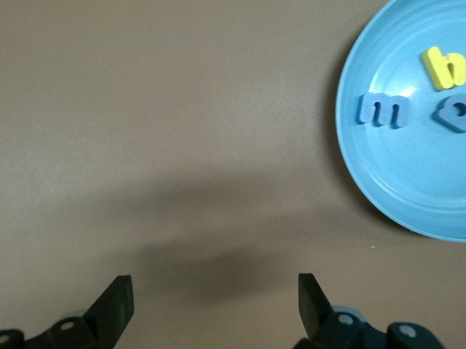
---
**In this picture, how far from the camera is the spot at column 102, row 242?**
Depth: 10.2 inches.

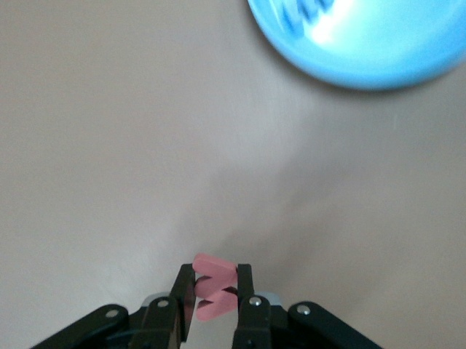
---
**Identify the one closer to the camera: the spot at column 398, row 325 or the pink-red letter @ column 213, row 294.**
I'd say the pink-red letter @ column 213, row 294.

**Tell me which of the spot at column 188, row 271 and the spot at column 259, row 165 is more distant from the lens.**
I'd go with the spot at column 259, row 165.

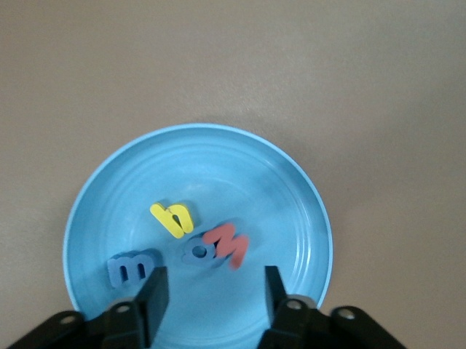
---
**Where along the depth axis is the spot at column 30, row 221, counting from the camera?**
8.7 inches from the camera.

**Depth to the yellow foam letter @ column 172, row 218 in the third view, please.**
Roughly 8.6 inches from the viewpoint.

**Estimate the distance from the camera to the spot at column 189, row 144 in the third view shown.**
Around 8.4 inches.

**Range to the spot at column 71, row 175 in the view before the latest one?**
I'd say 10.5 inches.

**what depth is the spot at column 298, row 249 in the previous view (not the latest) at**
Roughly 9.5 inches from the viewpoint.

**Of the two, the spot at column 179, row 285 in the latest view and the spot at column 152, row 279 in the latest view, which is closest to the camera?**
the spot at column 152, row 279 in the latest view

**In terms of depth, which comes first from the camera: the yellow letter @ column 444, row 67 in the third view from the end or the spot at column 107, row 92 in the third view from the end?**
The yellow letter @ column 444, row 67 in the third view from the end is closer to the camera.

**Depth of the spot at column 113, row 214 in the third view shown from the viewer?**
8.6 inches.

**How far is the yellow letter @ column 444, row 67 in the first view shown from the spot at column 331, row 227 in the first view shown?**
5.9 inches

